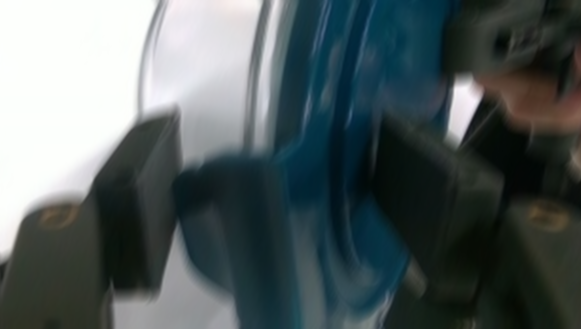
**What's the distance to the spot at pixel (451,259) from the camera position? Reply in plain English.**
The spot at pixel (451,259) lies at roughly 8.6 cm from the camera.

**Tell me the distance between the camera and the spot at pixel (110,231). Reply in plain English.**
From where the picture was taken, the spot at pixel (110,231) is about 7.6 cm away.

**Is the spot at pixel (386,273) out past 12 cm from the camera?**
Yes

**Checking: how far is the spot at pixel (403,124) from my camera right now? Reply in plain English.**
The spot at pixel (403,124) appears at a camera distance of 10.2 cm.

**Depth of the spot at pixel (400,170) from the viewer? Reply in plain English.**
The range from the camera to the spot at pixel (400,170) is 10.1 cm.

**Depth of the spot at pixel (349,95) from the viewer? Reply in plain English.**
The range from the camera to the spot at pixel (349,95) is 9.8 cm.

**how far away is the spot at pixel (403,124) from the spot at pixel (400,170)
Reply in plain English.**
distance from the spot at pixel (400,170) to the spot at pixel (403,124) is roughly 1.2 cm

